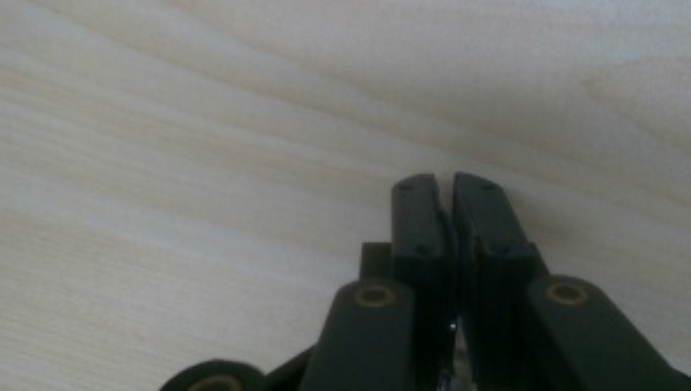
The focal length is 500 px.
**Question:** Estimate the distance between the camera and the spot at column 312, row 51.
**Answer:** roughly 4.4 inches

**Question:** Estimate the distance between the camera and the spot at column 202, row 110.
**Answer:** roughly 4.7 inches

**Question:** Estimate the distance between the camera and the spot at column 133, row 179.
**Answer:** roughly 5.1 inches

